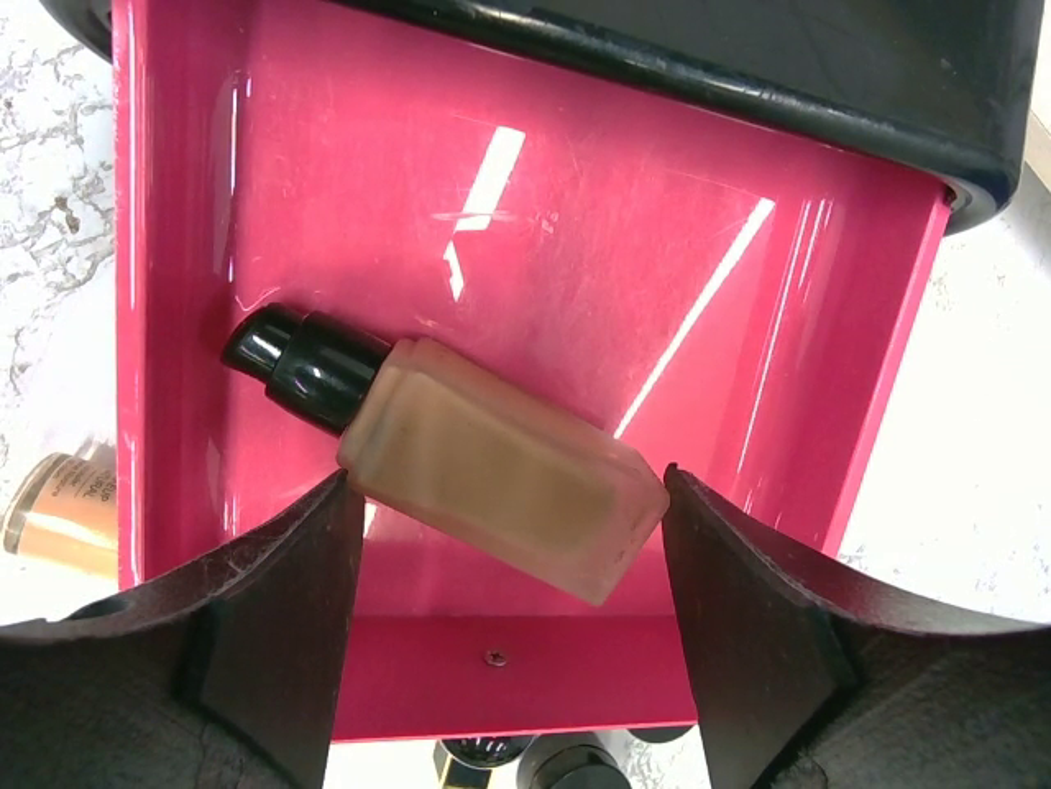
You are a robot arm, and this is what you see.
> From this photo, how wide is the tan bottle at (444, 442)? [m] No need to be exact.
That'd be about 0.04 m.
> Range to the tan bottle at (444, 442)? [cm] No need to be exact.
Close to 14 cm.
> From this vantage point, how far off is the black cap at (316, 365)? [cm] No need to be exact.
The camera is 14 cm from the black cap at (316, 365).
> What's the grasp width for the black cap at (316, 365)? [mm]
Maybe 21 mm.
